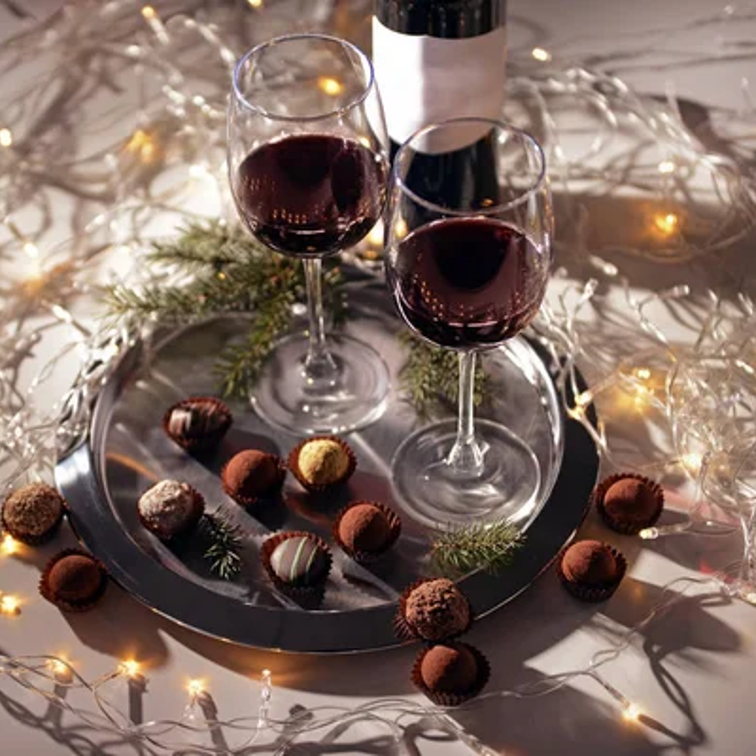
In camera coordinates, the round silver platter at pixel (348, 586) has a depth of 103.2 cm.
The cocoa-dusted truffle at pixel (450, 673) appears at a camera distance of 97.6 cm.
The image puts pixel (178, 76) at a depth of 132.3 cm.
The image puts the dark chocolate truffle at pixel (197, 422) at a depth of 109.3 cm.
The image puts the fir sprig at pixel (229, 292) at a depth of 116.7 cm.
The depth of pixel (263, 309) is 116.0 cm.
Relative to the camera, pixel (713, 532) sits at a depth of 104.4 cm.
